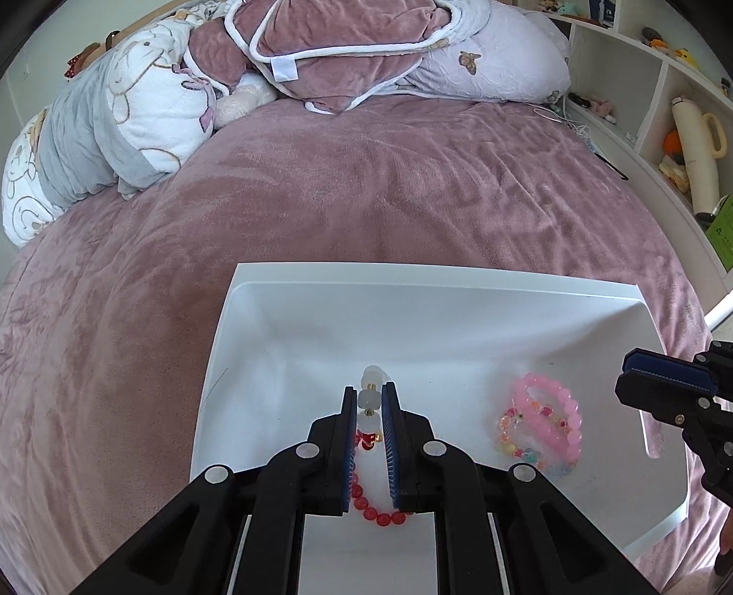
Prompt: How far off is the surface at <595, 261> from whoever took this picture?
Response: 28.8 cm.

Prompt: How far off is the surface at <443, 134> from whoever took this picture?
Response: 46.5 cm.

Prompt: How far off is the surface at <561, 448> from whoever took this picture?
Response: 17.8 cm.

